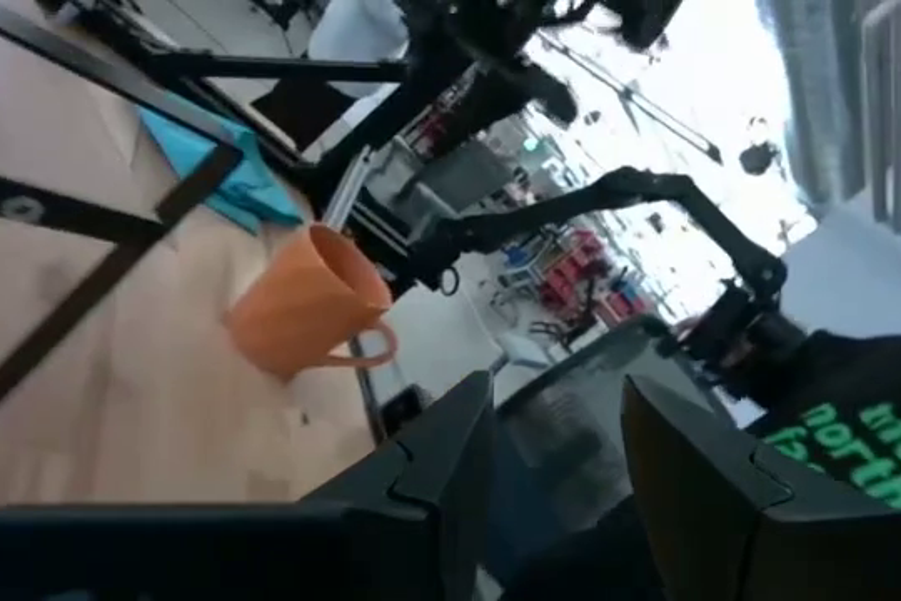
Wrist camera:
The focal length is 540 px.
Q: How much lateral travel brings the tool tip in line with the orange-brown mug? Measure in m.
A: left: 0.157 m
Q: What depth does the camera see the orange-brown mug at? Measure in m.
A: 0.392 m
